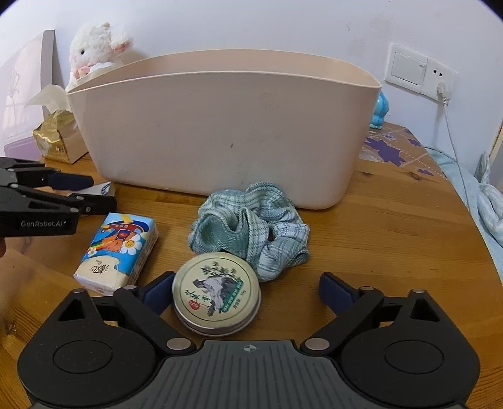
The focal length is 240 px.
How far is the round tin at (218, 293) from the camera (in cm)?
12.7
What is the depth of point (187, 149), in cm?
17.0
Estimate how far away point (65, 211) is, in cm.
13.4
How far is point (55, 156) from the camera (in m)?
0.281
